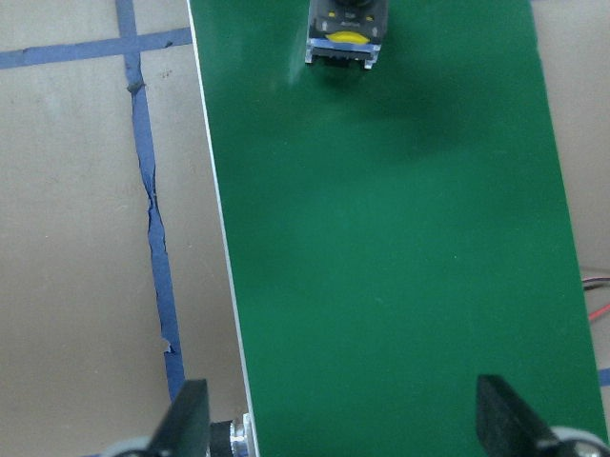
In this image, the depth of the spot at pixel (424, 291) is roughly 187 millimetres.
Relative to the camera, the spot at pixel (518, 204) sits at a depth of 188 millimetres.
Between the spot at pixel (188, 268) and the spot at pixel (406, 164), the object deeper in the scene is the spot at pixel (188, 268).
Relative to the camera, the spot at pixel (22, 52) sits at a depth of 258 millimetres.
